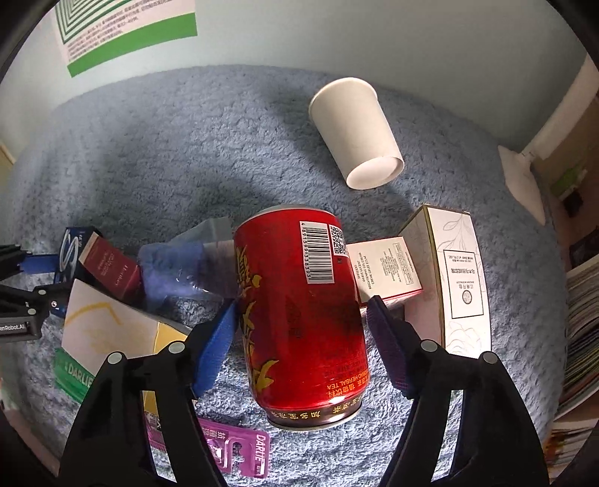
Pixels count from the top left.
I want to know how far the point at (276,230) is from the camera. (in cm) 10.7
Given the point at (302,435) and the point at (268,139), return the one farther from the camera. point at (268,139)
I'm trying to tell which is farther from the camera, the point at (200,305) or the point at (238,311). point at (200,305)
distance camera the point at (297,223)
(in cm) 10.8
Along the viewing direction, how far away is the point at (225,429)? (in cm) 11.0
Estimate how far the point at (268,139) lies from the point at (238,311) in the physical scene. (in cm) 17.6
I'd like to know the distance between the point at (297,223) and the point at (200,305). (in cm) 9.7
